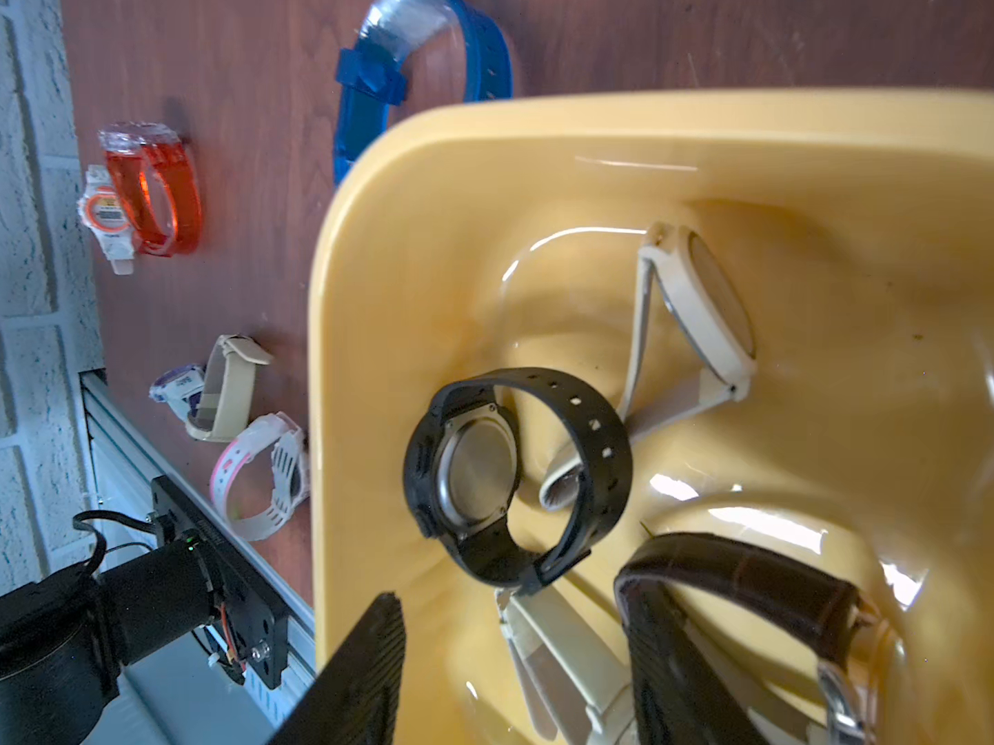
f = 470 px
- Toward the black watch at [461, 457], does the blue watch at [415, 9] need to move up or down in the image?
- Down
- In the frame, are the gripper jaws left or right of the blue watch at [415, 9]?
- Right
- From the camera's view, is the black watch at [461, 457] to the right of my hand? (yes/no)
- No
